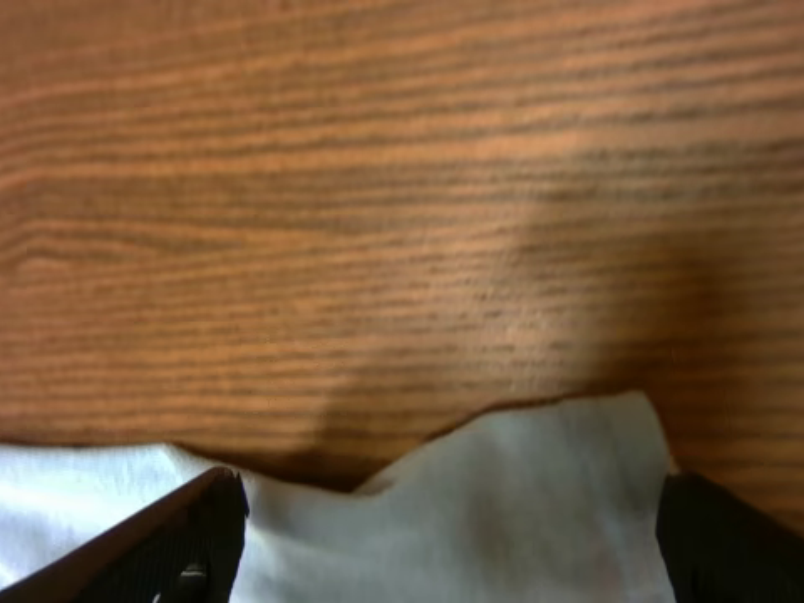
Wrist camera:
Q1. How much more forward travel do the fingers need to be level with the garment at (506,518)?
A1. It's 0.4 inches.

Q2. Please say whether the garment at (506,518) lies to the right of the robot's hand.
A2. Yes

